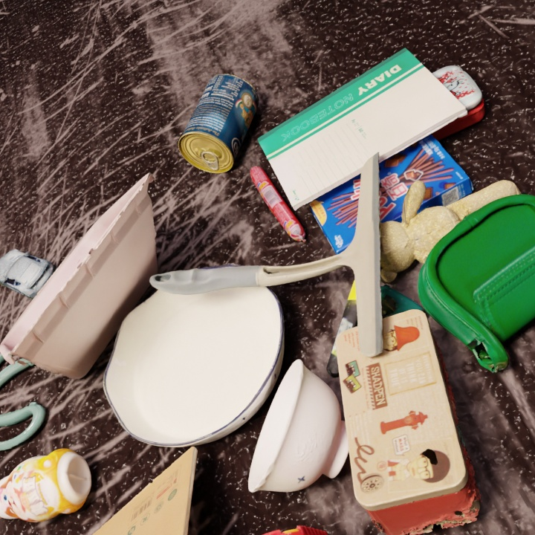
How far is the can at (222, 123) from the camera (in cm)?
89.6
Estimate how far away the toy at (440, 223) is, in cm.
66.9
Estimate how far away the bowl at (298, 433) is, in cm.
58.6
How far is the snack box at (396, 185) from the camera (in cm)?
73.6
